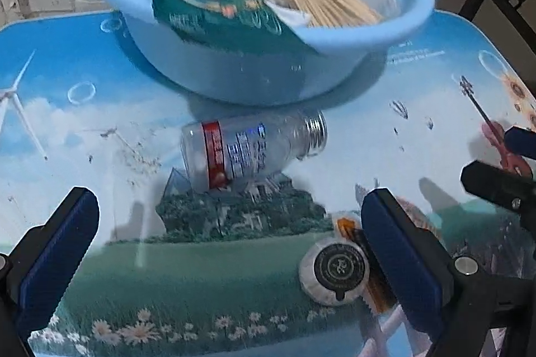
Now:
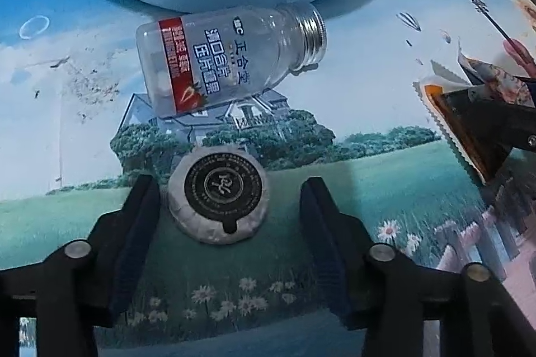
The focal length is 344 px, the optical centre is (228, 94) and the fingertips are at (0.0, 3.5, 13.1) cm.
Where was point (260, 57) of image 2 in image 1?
[275, 151]
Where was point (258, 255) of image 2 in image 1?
[263, 297]
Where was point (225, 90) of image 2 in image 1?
[247, 176]
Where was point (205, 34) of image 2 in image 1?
[236, 136]
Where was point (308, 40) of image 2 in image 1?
[313, 136]
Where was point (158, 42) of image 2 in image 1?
[200, 141]
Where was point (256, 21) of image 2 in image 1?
[275, 127]
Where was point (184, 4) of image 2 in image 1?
[215, 95]
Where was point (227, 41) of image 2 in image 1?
[252, 141]
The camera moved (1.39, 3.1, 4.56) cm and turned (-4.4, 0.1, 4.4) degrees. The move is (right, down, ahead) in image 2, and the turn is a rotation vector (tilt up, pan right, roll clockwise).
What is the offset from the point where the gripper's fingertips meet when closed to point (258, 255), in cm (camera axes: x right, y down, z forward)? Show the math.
In image 1: (263, 297)
Lens distortion: too large to triangulate
Estimated depth: about 11.3 cm
Right of the camera: about 1.1 cm
Down from the camera: about 5.8 cm
From the fingertips = (right, down, depth) - fingertips = (1.1, 5.8, 11.3) - (0.0, 3.5, 13.1) = (1.1, 2.3, -1.8) cm
Between the fingers? maybe
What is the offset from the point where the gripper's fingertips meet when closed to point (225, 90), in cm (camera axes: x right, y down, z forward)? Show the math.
In image 1: (247, 176)
Lens distortion: small
Corrected for the turn = (247, 176) rotated by (4.4, -0.1, -4.4) degrees = (251, 147)
Disparity in y = 147 - 90 = 57 px
Pixels from centre = 147 - 94 = 53 px
Depth = (focal length * move down - pixels from centre * move ahead) / disparity = (344 * 3.1 - 53 * 4.56) / 57 = (1066.4 - 241.68) / 57 = 824.72 / 57 = 14.5 cm
Right of the camera = (x - centre x) * depth / focal length = (225 - 228) * 14.5 / 344 = -0.1 cm
Down from the camera = (y - centre y) * depth / focal length = (90 - 94) * 14.5 / 344 = -0.2 cm
From the fingertips = (right, down, depth) - fingertips = (-0.1, -0.2, 14.5) - (0.0, 3.5, 13.1) = (-0.1, -3.7, 1.4) cm
Between the fingers? no
